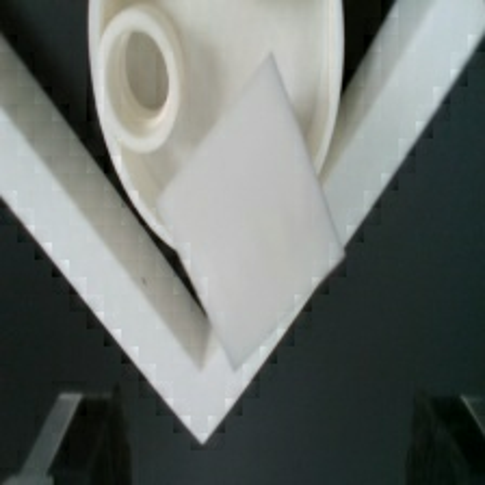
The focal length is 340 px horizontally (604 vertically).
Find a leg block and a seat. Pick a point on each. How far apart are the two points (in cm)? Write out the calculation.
Leg block: pixel (252, 208), depth ≈ 8.8 cm
Seat: pixel (200, 87), depth ≈ 16.1 cm
Offset in the image plane ≈ 4.3 cm
Depth offset = 16.1 - 8.8 = 7.3 cm
Distance = √(offset in the image plane² + depth offset²) = √(4.3² + 7.3²) = 8.5 cm
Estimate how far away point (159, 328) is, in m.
0.167
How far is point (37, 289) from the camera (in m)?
0.192
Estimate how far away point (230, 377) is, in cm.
17.5
